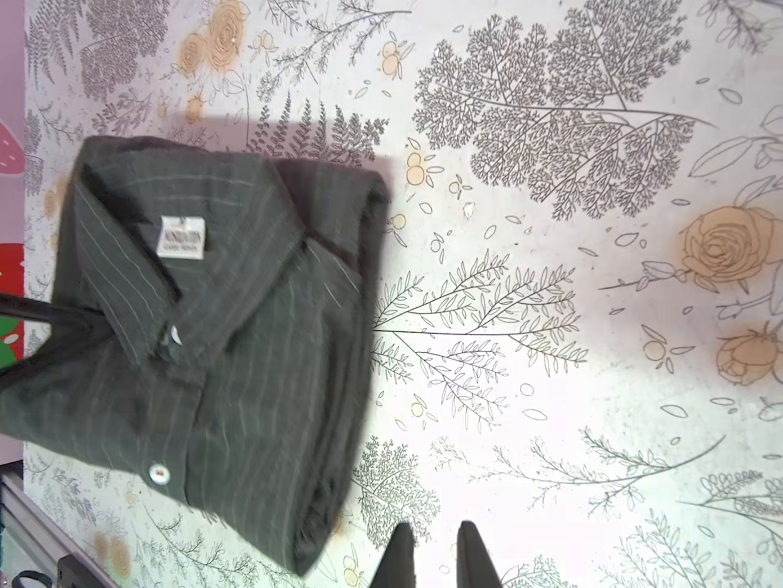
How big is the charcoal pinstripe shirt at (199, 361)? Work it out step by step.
True span ≈ 21.4 cm
Edges: (158, 491), (265, 158)
Apparent span = sqrt((265 - 158)^2 + (491 - 158)^2) = 350 px
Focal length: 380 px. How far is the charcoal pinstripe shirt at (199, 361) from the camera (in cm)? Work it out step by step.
Distance = focal length * true span / apparent span = 380 * 21.4 / 350 = 23.2 cm
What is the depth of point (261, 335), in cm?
22.0
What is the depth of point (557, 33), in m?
0.168
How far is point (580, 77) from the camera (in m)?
0.164
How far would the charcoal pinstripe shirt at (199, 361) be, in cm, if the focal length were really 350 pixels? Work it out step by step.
Distance = focal length * true span / apparent span = 350 * 21.4 / 350 = 21.4 cm
